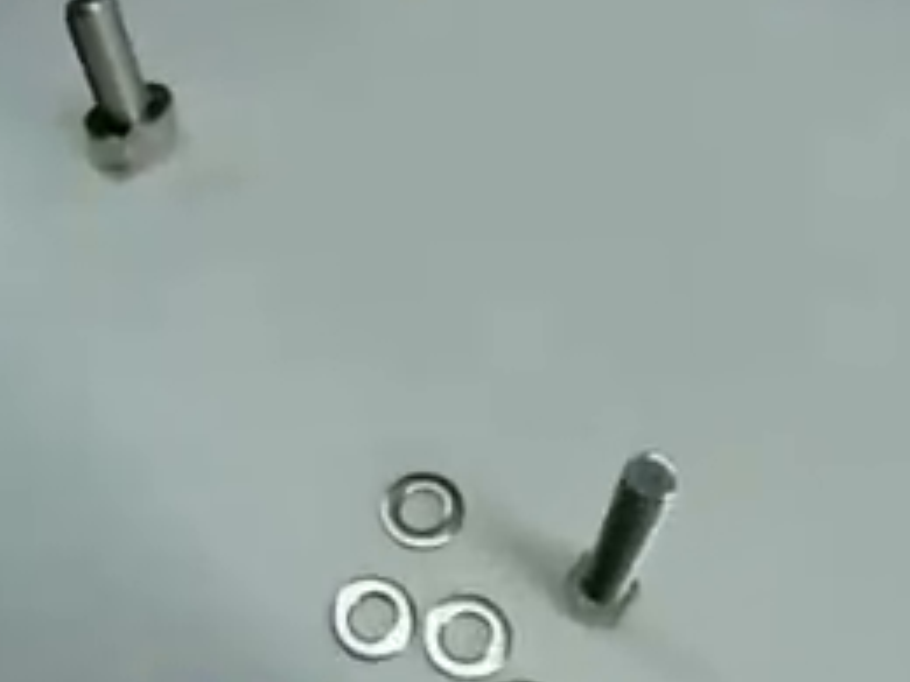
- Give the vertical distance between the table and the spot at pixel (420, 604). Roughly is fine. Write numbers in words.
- zero centimetres
